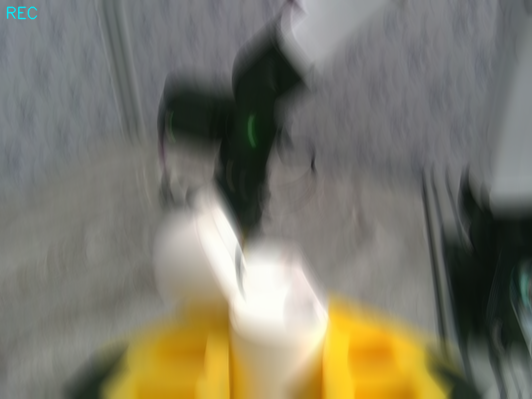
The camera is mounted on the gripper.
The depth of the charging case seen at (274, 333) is 2.4 inches.
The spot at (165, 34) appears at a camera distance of 28.5 inches.
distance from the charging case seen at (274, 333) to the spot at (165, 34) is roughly 31.8 inches
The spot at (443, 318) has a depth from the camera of 15.4 inches.
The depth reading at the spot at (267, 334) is 2.4 inches.
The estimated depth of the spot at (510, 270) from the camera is 14.2 inches.
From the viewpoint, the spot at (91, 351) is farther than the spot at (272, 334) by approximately 10.8 inches.
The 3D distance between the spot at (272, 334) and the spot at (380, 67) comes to 26.2 inches.
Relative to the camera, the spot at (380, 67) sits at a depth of 24.6 inches.
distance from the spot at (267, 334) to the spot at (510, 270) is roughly 16.1 inches
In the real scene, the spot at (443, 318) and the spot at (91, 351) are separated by 15.7 inches, point to point.
